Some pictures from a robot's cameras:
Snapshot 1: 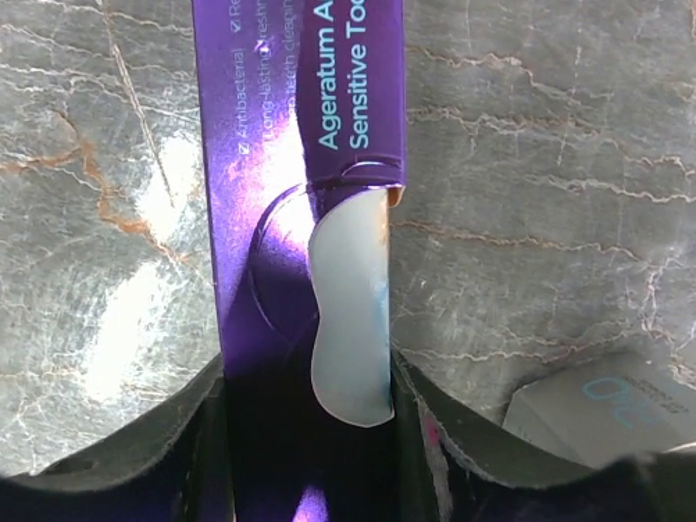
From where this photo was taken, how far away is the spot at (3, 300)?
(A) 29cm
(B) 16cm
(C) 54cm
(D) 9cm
B

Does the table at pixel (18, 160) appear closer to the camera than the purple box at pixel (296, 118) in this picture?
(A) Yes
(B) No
B

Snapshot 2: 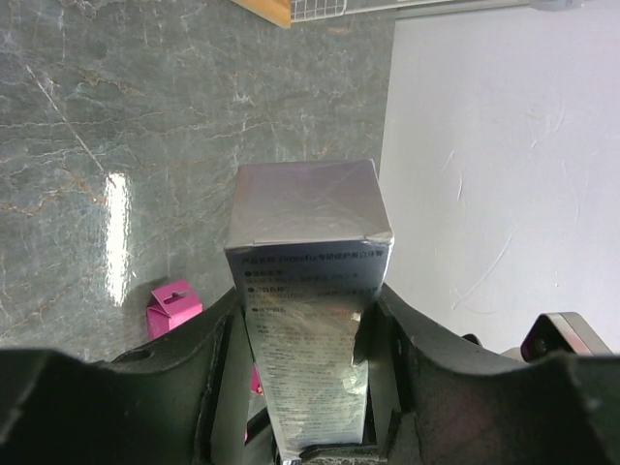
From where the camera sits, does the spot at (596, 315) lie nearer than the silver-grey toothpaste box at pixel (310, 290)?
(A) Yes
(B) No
B

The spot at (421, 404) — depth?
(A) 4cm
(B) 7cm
B

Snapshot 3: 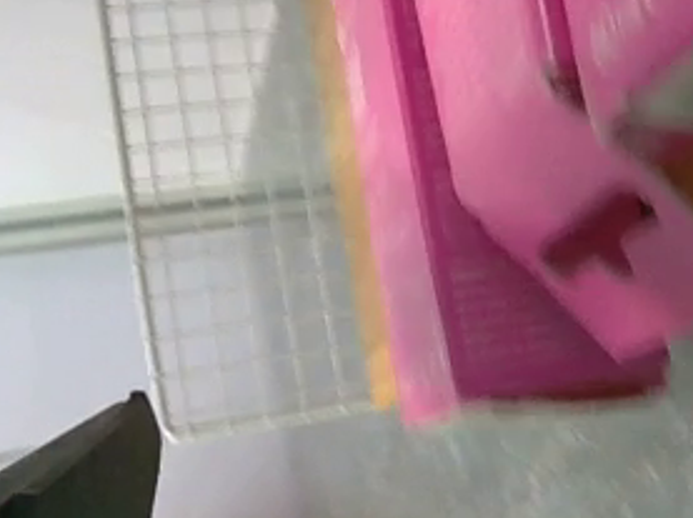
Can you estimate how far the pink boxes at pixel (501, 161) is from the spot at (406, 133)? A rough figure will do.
3cm

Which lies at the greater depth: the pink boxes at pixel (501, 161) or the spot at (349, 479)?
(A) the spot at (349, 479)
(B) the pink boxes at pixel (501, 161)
A

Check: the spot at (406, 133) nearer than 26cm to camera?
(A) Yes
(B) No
A

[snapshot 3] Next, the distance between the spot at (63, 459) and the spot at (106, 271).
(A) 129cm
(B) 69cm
B

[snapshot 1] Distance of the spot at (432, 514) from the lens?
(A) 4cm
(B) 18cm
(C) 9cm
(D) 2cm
C

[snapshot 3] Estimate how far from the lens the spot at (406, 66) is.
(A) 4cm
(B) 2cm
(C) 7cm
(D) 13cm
D

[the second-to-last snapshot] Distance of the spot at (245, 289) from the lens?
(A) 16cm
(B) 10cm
B

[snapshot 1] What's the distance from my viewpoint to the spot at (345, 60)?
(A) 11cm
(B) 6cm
A

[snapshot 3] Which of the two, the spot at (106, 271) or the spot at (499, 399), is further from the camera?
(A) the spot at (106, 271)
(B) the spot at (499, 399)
A

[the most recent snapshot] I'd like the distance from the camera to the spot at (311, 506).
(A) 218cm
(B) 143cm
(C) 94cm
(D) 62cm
D

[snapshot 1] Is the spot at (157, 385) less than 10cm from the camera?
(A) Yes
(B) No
B

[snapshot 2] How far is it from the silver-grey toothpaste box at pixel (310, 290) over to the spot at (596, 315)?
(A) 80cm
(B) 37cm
A

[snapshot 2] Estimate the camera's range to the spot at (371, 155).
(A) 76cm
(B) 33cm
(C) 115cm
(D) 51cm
A

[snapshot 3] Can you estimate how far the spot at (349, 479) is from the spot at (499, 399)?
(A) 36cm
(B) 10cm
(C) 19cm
A

